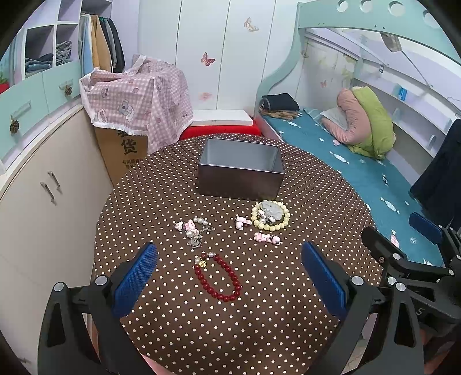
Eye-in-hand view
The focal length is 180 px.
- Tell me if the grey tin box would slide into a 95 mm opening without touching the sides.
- no
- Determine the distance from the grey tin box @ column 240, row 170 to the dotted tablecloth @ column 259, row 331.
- It's about 242 mm.
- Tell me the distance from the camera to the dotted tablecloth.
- The camera is 171 mm from the dotted tablecloth.
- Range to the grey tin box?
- Roughly 289 mm.
